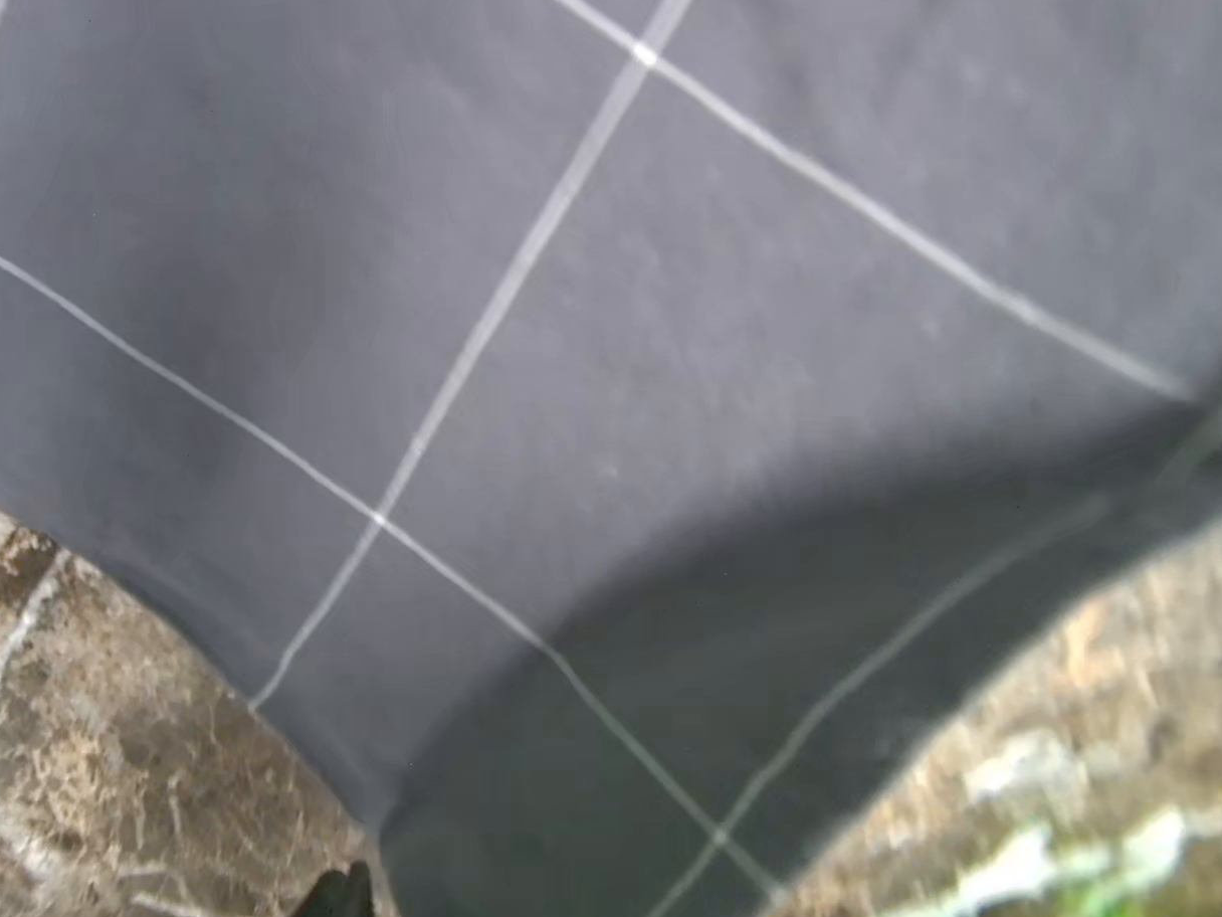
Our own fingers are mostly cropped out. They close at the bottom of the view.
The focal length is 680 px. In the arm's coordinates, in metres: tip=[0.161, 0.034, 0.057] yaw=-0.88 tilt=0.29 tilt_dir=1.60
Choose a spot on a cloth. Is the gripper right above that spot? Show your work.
Cloth: at (606, 333)
Going straight down, the gripper lands at: (572, 754)
Gap right in the picture: about 0.004 m
Gap up in the picture: about 0.073 m
Picture right, in the arm's axes = (cos(yaw), sin(yaw)) = (cos(-0.88), sin(-0.88)) = (0.637, -0.771)
Picture up, in the arm's axes = (-sin(yaw), cos(yaw)) = (0.771, 0.637)
Move = gap right * picture right + gap up * picture up = 0.004 * (0.637, -0.771) + 0.073 * (0.771, 0.637) = (0.059, 0.043) m
New position = tip + move = (0.161, 0.034) + (0.059, 0.043) = (0.220, 0.077) m
Distance to move = sqrt(0.059^2 + 0.043^2) = 0.073 m
Lined up (within 0.02 m)? 0.073 >= 0.02, so no
